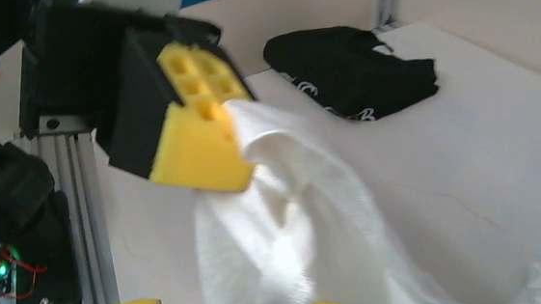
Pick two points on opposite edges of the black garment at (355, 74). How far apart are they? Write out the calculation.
Physical span ≈ 28.2 cm
Edges: (274, 38), (418, 102)
Span in the image = sqrt((418 - 274)^2 + (102 - 38)^2) = 158 px
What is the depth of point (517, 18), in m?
0.603
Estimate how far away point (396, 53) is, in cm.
70.1
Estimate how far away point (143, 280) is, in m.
0.433
